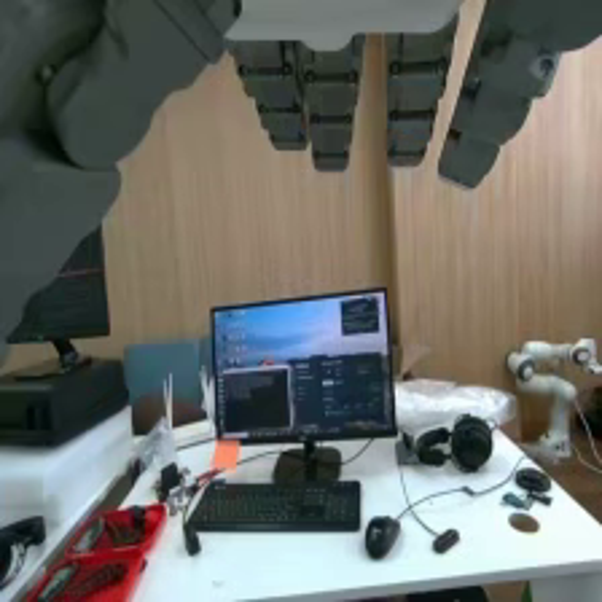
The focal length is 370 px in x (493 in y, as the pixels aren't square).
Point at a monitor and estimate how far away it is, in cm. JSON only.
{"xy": [307, 372], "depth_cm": 108.3}
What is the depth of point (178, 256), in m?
2.791
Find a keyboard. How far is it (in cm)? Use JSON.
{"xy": [224, 506], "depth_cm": 96.4}
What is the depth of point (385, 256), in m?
2.779
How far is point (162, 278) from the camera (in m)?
2.800
